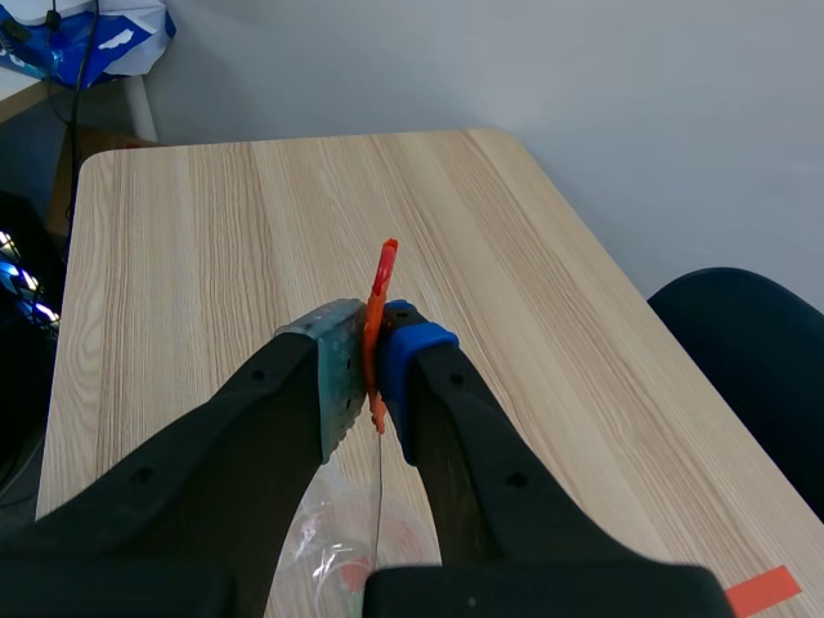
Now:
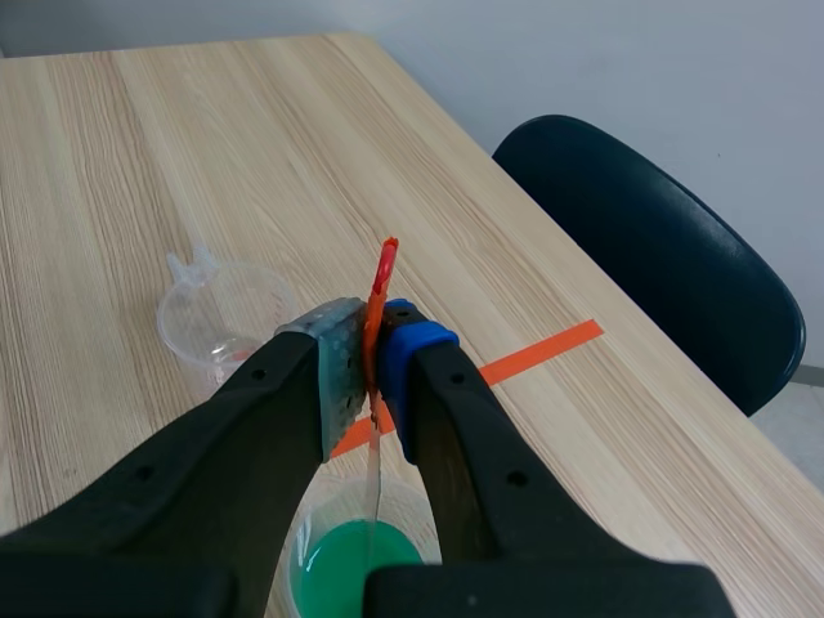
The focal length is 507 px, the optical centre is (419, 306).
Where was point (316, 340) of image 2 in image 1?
on the gripper
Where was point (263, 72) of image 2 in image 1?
[399, 175]
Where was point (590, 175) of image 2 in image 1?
[779, 354]
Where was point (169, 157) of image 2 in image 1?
[294, 275]
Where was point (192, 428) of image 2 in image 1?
on the gripper
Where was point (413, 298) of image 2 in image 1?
hidden
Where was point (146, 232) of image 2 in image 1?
hidden
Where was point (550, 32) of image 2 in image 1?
[722, 151]
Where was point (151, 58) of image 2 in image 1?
[288, 151]
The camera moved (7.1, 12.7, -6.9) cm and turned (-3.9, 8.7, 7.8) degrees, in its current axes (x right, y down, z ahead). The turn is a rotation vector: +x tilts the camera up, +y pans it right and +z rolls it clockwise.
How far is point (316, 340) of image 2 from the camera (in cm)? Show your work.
Same point in image 1: it moves with the camera, so can't triangulate
Estimated depth ≈ 10.2 cm
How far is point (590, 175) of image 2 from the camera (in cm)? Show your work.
Same point in image 1: (779, 354)
Lens distortion: small
Without the rotation = (779, 354) rotated by (3.9, -8.7, -7.8) degrees = (674, 277)
Disparity in y = 277 - 175 = 102 px
Pixels from centre = 277 - 306 = -29 px
Depth = (focal length * move down - pixels from centre * move ahead) / disparity = (507 * 12.7 - (-29) * (-6.9)) / 102 = (6438.9 - 200.1) / 102 = 6238.8 / 102 = 61.2 cm
